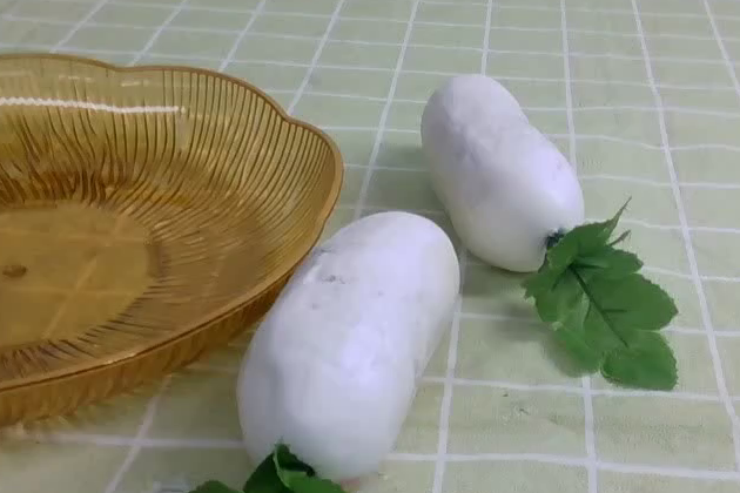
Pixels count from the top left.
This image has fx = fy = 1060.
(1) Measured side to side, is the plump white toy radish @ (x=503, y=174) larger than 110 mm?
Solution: No
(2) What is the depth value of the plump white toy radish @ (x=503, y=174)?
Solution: 15.5 in, roughly.
